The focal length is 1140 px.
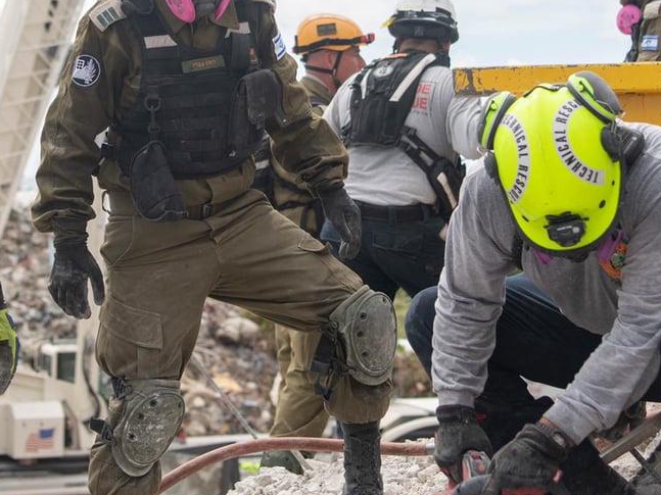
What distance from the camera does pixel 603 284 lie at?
3320 millimetres

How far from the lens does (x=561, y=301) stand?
3.41 m

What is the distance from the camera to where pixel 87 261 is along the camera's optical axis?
3664mm

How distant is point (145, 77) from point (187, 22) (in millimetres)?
229

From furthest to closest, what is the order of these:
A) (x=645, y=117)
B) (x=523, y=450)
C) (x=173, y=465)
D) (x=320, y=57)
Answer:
1. (x=173, y=465)
2. (x=320, y=57)
3. (x=645, y=117)
4. (x=523, y=450)

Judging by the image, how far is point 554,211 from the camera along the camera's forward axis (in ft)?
9.55

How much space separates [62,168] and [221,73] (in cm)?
61

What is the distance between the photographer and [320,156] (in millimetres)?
3999

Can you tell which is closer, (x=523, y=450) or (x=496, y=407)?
(x=523, y=450)

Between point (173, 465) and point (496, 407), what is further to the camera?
point (173, 465)

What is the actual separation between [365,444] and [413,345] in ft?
1.29

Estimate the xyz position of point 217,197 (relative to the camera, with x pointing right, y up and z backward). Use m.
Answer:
(-0.37, 0.16, -3.72)

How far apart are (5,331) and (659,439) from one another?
85.6 inches

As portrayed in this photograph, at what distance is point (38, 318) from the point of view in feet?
55.6

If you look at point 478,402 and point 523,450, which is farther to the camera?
point 478,402

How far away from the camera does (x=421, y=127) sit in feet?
17.1

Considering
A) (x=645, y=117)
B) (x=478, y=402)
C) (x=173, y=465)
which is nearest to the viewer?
(x=478, y=402)

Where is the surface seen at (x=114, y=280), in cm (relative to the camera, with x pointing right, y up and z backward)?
(-70, -11, -367)

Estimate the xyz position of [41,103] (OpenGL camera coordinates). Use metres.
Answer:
(-3.00, 1.49, -11.63)

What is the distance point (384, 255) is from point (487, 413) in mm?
1776

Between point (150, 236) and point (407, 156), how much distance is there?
6.16 ft

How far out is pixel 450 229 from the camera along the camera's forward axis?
11.1 feet

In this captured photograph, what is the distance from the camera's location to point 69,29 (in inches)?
457
